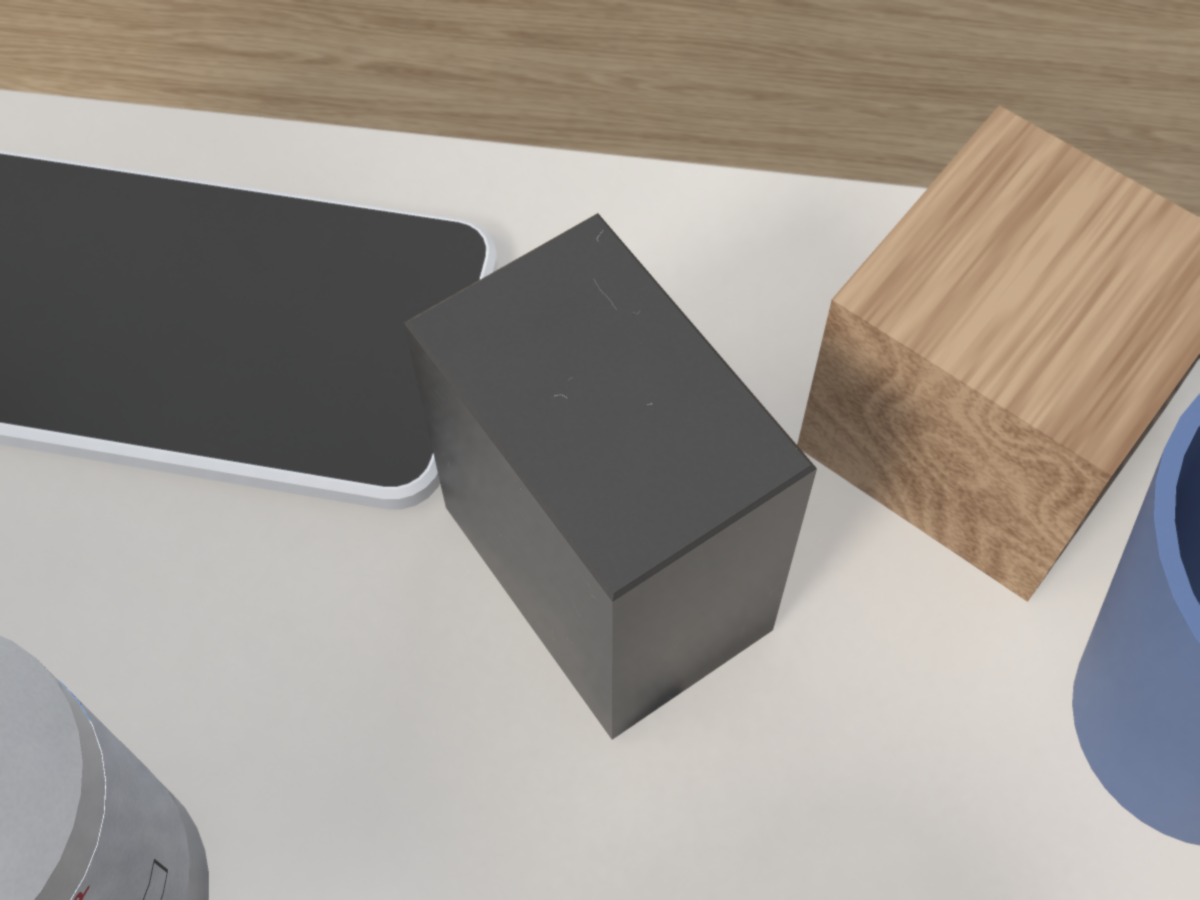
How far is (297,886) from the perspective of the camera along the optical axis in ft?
0.90

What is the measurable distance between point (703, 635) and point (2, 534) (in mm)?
149

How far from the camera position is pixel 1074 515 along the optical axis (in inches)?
10.49

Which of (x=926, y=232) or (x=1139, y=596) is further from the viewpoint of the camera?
(x=926, y=232)

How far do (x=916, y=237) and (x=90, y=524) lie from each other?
0.18 metres

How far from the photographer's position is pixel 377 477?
1.003ft

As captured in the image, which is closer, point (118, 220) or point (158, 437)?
point (158, 437)

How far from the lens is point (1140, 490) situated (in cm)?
31.2

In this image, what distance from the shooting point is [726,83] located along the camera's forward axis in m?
1.22

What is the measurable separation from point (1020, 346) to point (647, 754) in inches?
4.08

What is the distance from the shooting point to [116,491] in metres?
0.31

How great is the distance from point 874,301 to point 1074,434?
0.137ft

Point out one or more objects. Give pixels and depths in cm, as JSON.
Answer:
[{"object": "cube", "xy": [1008, 348], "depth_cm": 26.2}]

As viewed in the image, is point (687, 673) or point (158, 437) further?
point (158, 437)

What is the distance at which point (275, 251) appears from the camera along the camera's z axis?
33.2 cm

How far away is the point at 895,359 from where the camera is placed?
0.27 m

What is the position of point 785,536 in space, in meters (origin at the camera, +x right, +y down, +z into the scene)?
(0.031, 0.015, 0.252)

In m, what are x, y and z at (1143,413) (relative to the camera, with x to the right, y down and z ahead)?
(0.093, -0.006, 0.256)
